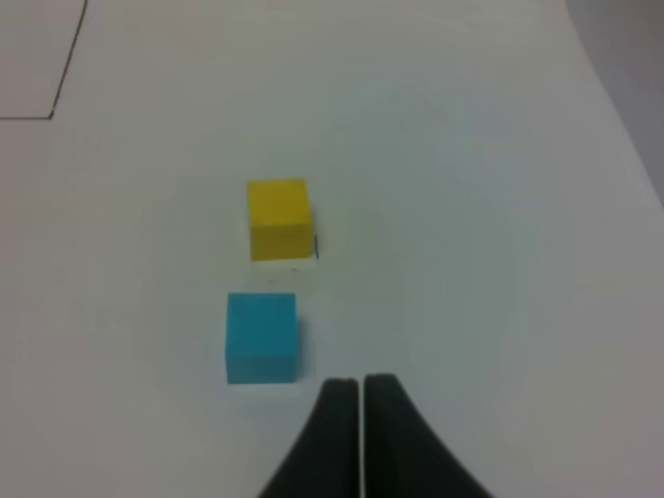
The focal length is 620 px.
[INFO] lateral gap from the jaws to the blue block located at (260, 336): 43 millimetres to the left
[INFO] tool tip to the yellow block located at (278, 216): 289 millimetres
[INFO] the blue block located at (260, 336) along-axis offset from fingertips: 207 millimetres
